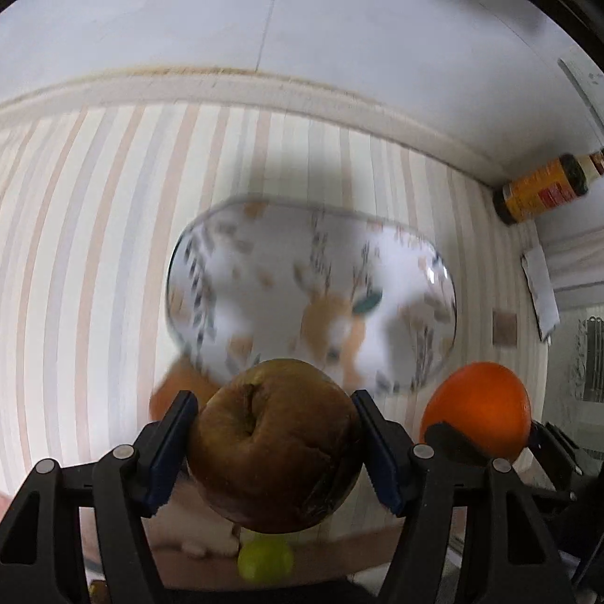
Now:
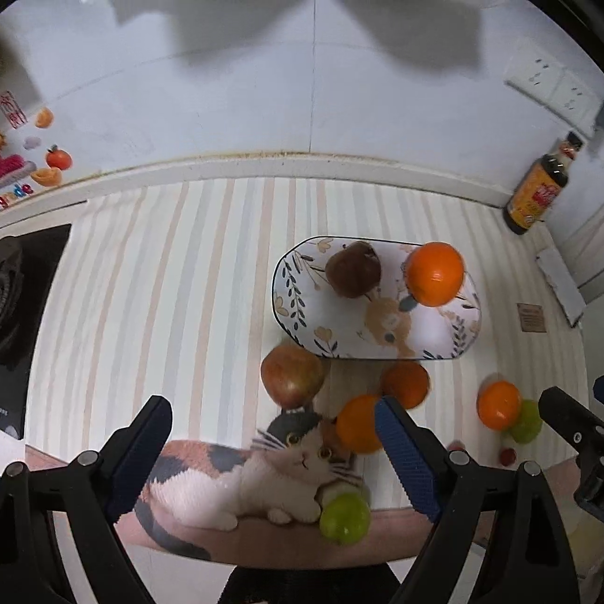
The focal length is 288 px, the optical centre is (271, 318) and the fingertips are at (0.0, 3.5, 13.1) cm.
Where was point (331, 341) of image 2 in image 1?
[250, 357]
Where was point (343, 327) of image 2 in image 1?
[269, 334]
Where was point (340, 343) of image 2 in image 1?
[263, 358]
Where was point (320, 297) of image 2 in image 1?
[239, 290]
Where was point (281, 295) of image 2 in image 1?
[181, 289]
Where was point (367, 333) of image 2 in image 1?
[303, 346]
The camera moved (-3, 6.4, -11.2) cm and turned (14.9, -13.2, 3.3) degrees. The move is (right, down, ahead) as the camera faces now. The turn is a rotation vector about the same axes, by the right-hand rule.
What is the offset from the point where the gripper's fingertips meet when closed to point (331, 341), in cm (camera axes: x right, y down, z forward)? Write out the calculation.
Same point in image 1: (250, 357)
Lens distortion: small
Corrected for the turn = (250, 357) rotated by (-14.9, 13.2, -3.3) degrees = (323, 438)
Parallax in y = 438 - 341 = 97 px
Pixels from centre = 438 - 318 = 120 px
Depth = (focal length × move down - pixels from centre × move ahead) / parallax = (288 × 6.4 - 120 × (-11.2)) / 97 = (1843.2 - (-1344)) / 97 = 3187.2 / 97 = 32.9 cm
Right of the camera = (x - centre x) × depth / focal length = (331 - 271) × 32.9 / 288 = 6.9 cm
Down from the camera = (y - centre y) × depth / focal length = (341 - 318) × 32.9 / 288 = 2.6 cm
Offset = (right, down, depth) - fingertips = (6.9, 2.6, 32.9) - (0.0, 3.5, 13.1) = (6.9, -0.9, 19.8) cm
Would closing now pinch that exact spot? no
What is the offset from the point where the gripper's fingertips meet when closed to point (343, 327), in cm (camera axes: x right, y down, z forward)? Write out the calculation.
Same point in image 1: (269, 334)
Lens distortion: small
Corrected for the turn = (269, 334) rotated by (-14.9, 13.2, -3.3) degrees = (342, 412)
Parallax in y = 412 - 327 = 85 px
Pixels from centre = 412 - 318 = 94 px
Depth = (focal length × move down - pixels from centre × move ahead) / parallax = (288 × 6.4 - 94 × (-11.2)) / 85 = (1843.2 - (-1052.8)) / 85 = 2896 / 85 = 34.1 cm
Right of the camera = (x - centre x) × depth / focal length = (343 - 271) × 34.1 / 288 = 8.5 cm
Down from the camera = (y - centre y) × depth / focal length = (327 - 318) × 34.1 / 288 = 1.1 cm
Offset = (right, down, depth) - fingertips = (8.5, 1.1, 34.1) - (0.0, 3.5, 13.1) = (8.5, -2.4, 21.0) cm
Would closing now pinch that exact spot? no
